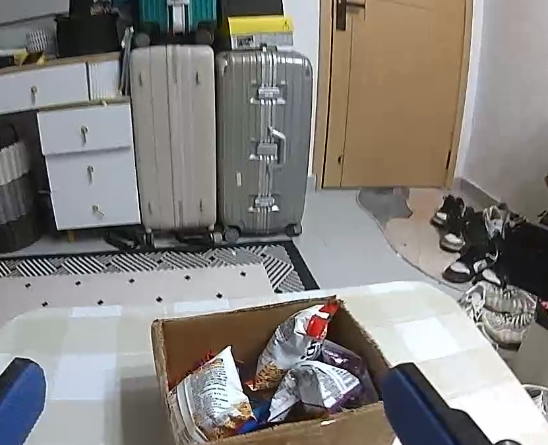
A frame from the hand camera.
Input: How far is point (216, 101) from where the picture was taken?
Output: Estimated at 66.1 in.
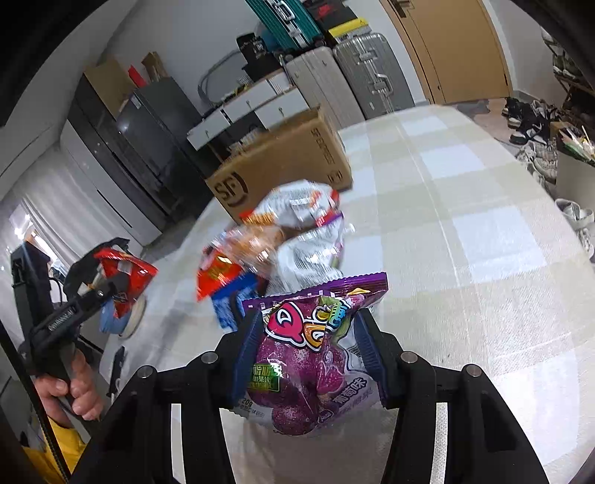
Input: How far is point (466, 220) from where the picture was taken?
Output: Estimated at 6.8 in.
